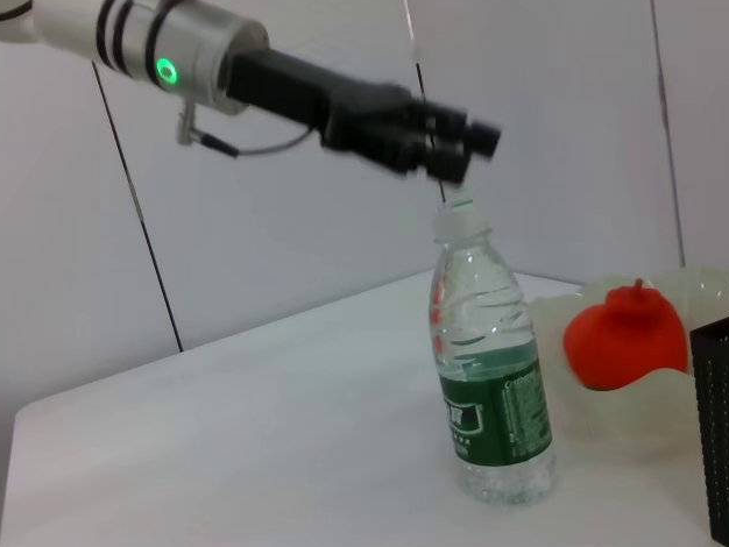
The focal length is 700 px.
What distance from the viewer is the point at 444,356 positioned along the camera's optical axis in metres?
0.407

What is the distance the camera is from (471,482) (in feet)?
1.400

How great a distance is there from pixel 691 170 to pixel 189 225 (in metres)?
0.567

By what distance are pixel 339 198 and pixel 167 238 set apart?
0.229 meters

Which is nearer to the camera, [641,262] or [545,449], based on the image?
[545,449]

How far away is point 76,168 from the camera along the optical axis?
2.700 feet

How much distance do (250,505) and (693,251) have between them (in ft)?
1.463

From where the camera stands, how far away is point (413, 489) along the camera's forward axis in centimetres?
46.5

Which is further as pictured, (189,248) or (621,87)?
(189,248)

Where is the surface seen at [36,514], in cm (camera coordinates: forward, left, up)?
(55.0, 25.2, -18.6)

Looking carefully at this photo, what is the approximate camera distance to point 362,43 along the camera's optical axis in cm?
92.2

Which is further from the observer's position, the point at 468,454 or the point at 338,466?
the point at 338,466

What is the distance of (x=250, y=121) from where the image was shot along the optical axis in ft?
2.904

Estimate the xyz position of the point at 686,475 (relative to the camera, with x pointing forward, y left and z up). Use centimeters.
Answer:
(41.4, -18.8, -11.8)

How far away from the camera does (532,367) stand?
0.404 meters

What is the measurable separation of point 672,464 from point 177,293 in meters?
0.631

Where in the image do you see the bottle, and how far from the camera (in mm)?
(492,378), 395 mm

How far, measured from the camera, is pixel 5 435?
2.755ft
